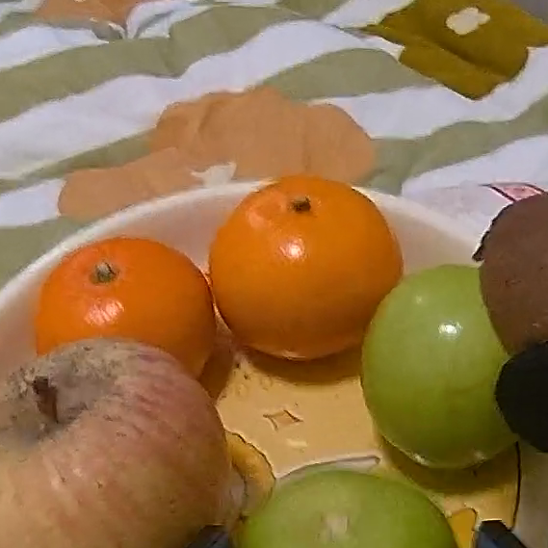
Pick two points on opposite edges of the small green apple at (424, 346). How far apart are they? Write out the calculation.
Actual span ≈ 5.6 cm
Endpoints: (402, 278), (466, 469)
Apparent span = √((466 − 402)² + (469 − 278)²) = 201 px
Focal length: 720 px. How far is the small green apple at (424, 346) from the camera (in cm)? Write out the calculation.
Distance from the camera = focal length × actual span ÷ apparent span = 720 × 5.6 ÷ 201 = 20.1 cm
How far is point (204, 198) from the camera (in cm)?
25.3
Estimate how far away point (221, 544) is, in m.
0.140
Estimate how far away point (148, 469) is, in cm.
14.9
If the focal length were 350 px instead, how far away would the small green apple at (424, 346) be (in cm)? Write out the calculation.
Distance from the camera = focal length × actual span ÷ apparent span = 350 × 5.6 ÷ 201 = 9.8 cm
